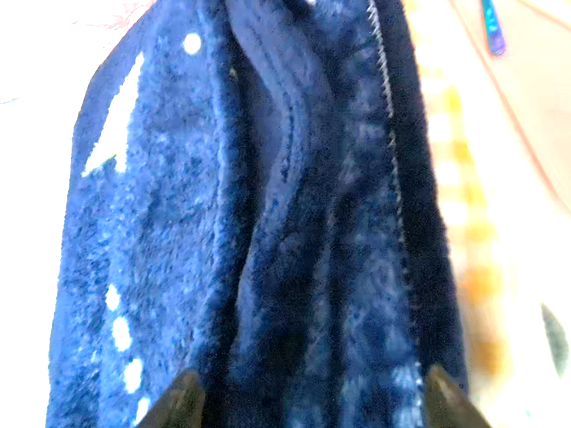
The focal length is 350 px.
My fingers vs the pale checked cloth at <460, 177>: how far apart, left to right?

7.7 centimeters to the right

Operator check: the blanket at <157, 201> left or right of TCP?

left

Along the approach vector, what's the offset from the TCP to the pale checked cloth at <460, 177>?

9.8 centimeters

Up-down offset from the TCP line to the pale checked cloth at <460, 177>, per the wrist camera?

1.2 centimeters up

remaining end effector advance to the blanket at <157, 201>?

9.3 centimeters

